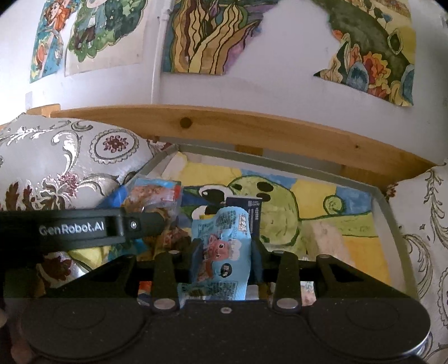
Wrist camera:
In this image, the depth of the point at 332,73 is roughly 0.31 m.
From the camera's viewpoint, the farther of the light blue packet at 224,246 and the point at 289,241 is the point at 289,241.
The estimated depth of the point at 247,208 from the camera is 0.24 m.
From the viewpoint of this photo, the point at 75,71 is 0.36 m away.
